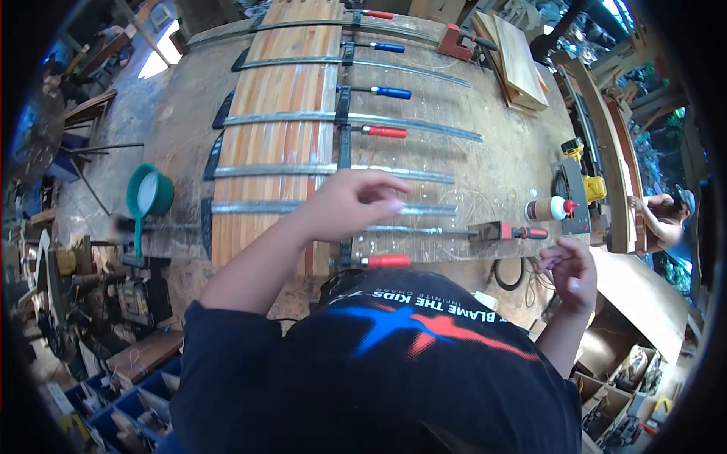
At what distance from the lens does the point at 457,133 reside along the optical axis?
505 mm

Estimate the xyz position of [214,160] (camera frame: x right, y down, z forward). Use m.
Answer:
(-0.341, -0.175, 0.456)

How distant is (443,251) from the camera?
60.1 centimetres

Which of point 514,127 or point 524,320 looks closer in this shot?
point 514,127

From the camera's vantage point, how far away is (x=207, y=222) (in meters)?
0.45

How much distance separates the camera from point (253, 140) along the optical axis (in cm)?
48.1

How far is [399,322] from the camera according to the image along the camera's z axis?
0.764 ft

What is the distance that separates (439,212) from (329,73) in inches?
17.86

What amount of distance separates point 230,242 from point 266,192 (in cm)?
14.0

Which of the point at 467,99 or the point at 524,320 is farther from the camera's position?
the point at 524,320

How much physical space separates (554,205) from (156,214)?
120.6 centimetres

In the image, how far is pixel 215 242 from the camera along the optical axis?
46.2cm

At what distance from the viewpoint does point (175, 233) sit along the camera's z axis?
0.54 metres

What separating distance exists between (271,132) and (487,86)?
780mm

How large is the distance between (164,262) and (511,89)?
7.376 feet

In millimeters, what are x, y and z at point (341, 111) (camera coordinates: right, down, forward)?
(-38, -286, 486)

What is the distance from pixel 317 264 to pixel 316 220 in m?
0.22

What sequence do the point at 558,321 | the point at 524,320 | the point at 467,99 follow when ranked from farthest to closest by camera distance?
the point at 524,320, the point at 467,99, the point at 558,321

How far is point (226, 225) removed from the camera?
0.46 m

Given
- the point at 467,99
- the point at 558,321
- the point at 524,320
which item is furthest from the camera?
the point at 524,320

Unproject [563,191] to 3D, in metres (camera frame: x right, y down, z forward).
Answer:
(0.759, -0.159, 0.602)

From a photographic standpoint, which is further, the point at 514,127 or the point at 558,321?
the point at 514,127

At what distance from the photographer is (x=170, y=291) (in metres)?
1.35
